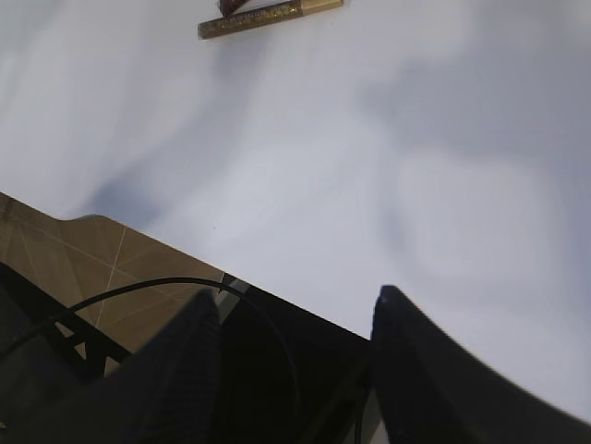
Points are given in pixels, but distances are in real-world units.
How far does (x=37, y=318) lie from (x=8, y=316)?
0.03m

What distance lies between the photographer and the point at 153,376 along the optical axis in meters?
0.08

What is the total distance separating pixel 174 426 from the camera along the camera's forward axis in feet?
0.26

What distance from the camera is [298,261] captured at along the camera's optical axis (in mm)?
384

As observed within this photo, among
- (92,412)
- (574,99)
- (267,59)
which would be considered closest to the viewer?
(92,412)

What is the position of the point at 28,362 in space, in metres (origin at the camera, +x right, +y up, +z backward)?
(-0.297, -0.174, -0.504)

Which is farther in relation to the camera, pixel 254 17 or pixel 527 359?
pixel 254 17

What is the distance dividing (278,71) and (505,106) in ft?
0.59

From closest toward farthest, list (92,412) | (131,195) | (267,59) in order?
(92,412) → (267,59) → (131,195)

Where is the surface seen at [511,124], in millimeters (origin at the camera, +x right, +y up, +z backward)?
(153, 57, -328)

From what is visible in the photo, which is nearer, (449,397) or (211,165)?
(449,397)

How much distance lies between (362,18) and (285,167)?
0.439ft

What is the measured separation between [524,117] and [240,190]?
9.09 inches

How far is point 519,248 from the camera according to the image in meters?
0.33

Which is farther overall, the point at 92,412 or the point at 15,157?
the point at 15,157

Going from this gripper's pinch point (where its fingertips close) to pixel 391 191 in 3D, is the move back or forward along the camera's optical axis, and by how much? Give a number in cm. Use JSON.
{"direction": "forward", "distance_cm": 23.6}

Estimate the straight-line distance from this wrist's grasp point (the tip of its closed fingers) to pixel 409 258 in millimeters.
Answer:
249

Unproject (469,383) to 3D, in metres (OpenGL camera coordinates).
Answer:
(0.028, -0.029, -0.075)

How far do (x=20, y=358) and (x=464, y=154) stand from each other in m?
0.51

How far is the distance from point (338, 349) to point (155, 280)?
0.985 ft

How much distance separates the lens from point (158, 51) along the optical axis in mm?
427

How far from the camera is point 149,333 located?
1.34 meters

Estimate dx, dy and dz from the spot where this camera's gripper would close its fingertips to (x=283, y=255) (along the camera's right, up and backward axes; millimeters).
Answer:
(-11, -18, -268)

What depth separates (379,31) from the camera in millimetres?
357

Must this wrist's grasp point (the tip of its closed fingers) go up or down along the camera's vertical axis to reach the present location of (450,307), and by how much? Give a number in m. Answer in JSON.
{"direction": "down", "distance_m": 0.052}

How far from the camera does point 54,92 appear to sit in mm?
472

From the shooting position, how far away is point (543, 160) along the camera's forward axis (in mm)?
321
